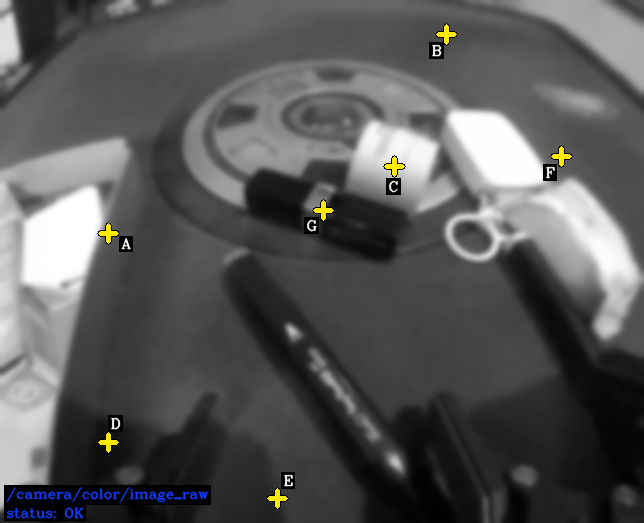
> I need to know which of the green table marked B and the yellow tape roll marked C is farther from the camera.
The green table
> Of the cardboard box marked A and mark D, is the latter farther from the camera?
No
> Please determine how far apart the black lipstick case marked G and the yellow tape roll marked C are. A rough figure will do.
0.04 m
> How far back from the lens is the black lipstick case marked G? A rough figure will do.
0.16 m
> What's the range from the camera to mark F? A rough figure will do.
0.23 m
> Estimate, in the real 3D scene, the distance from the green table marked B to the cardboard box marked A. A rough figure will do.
0.41 m
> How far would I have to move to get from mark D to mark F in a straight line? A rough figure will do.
0.31 m
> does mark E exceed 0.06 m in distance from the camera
Yes
